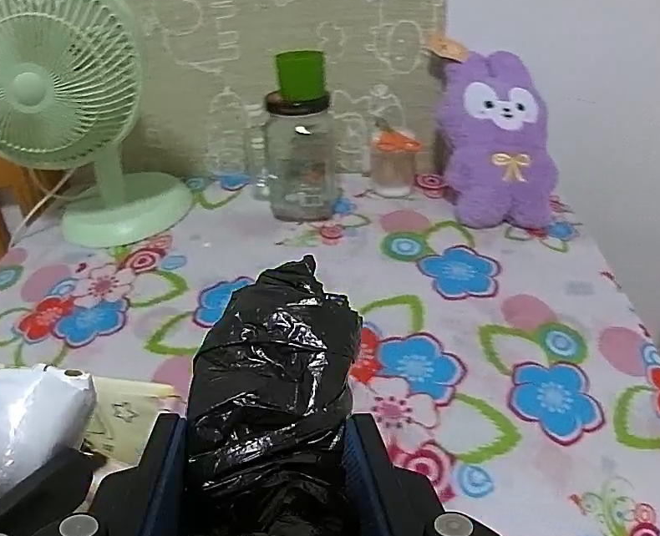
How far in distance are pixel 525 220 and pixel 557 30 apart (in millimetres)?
263

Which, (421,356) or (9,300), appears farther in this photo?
(9,300)

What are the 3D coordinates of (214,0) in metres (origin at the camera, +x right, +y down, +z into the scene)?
(-0.132, -0.333, 0.563)

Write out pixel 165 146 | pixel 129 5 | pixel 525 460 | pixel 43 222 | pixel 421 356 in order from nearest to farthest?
pixel 525 460 < pixel 421 356 < pixel 129 5 < pixel 43 222 < pixel 165 146

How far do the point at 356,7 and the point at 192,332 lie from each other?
1.406ft

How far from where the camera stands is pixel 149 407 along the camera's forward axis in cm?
24.7

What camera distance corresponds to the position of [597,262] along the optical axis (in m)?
0.504

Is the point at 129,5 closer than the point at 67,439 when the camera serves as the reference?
No

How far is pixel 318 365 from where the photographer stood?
0.120 metres

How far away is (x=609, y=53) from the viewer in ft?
1.886

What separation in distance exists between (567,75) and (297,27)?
0.356 m

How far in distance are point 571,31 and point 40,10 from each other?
608mm

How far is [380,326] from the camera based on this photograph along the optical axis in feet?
1.401

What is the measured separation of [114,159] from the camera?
0.562m

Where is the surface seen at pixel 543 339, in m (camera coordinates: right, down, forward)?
(0.183, 0.058, 0.408)

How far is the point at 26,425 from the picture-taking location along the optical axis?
0.380 feet

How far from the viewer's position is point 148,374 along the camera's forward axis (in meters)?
0.381

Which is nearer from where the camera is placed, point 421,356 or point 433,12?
point 421,356

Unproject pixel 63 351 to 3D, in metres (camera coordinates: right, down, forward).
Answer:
(-0.231, 0.071, 0.402)

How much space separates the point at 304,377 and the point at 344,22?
1.860ft

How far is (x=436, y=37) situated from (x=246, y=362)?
576mm

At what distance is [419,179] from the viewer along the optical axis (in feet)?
2.187

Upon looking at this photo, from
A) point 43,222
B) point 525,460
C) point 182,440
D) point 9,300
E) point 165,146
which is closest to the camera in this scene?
point 182,440
